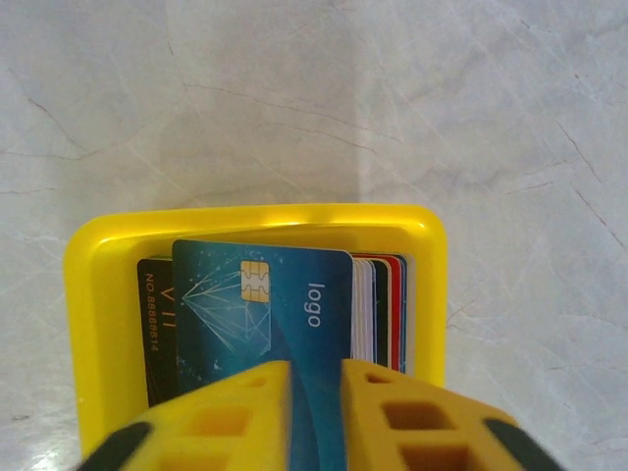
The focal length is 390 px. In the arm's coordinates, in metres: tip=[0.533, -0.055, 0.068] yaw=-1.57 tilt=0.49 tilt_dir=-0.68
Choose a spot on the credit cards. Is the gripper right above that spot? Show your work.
Credit cards: pixel (265, 304)
Spot straight below the gripper: (312, 378)
Gap right in the image ≈ -0.010 m
Gap up in the image ≈ 0.018 m
Image right, in the arm's axes = (cos(yaw), sin(yaw)) = (cos(-1.57), sin(-1.57)) = (0.001, -1.000)
Image up, in the arm's axes = (-sin(yaw), cos(yaw)) = (1.000, 0.001)
Move = gap right · image right + gap up · image up = -0.010 · (0.001, -1.000) + 0.018 · (1.000, 0.001) = (0.018, 0.010) m
New position = tip + move = (0.533, -0.055) + (0.018, 0.010) = (0.551, -0.045) m
Length of the move = √(0.018² + 0.010²) = 0.021 m
Lined up (within 0.02 m)? 0.021 ≥ 0.02, so no
